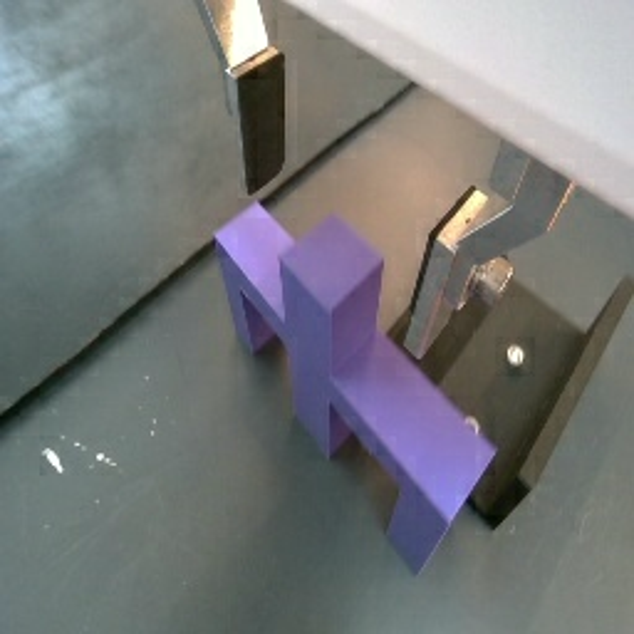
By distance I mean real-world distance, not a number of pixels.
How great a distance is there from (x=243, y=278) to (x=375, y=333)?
0.072 meters

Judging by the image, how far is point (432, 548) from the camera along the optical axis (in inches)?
6.31

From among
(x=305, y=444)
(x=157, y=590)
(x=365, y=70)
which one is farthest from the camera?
(x=365, y=70)

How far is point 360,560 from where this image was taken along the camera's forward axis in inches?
7.70

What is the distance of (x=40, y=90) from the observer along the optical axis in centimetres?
24.5

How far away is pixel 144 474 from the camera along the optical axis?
0.221m

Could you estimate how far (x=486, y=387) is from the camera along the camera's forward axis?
0.231 m

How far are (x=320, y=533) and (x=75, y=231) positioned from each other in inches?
8.30

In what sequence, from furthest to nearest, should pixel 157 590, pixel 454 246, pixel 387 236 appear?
pixel 387 236
pixel 157 590
pixel 454 246

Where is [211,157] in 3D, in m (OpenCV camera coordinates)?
(-0.075, -0.094, 0.297)

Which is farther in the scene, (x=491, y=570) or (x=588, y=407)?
(x=588, y=407)

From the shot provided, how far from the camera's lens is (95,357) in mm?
260

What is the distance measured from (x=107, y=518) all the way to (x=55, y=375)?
0.298 ft

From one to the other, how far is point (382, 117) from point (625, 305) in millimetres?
245

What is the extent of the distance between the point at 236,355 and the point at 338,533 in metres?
0.107

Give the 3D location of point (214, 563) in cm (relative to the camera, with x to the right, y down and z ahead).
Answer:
(-4.9, 9.4, 19.8)

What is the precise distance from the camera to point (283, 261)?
155 mm

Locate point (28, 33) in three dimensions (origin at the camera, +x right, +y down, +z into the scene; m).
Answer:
(-0.177, -0.135, 0.242)

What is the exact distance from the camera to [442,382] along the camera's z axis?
9.16 inches

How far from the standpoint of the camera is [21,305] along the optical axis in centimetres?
23.8

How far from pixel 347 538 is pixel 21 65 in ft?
0.947

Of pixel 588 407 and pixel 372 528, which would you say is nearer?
pixel 372 528

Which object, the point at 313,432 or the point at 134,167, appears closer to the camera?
the point at 313,432
